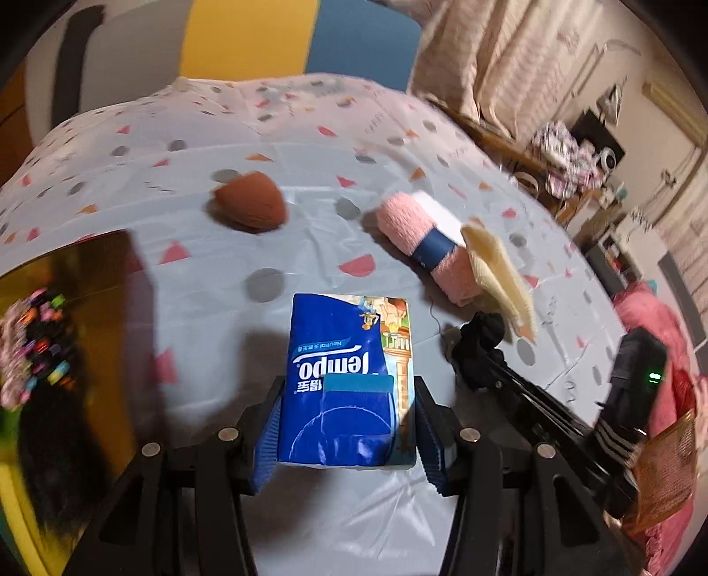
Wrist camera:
<question>Point to the brown egg-shaped sponge, then give the depth in mm.</question>
<answer>(252,201), 201 mm</answer>
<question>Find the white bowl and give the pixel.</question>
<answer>not in this picture</answer>
<question>Locate the blue Tempo tissue pack and estimate the distance from the camera (mm).</question>
<answer>(350,377), 98 mm</answer>
<question>Locate a rolled pink towel with one point.</question>
<answer>(425,244)</answer>
<question>Can you tell me whether the spot at pixel (475,406) or the spot at pixel (475,441) is closer to the camera?</question>
<answer>the spot at pixel (475,441)</answer>
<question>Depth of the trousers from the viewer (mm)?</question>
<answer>no trousers in this image</answer>
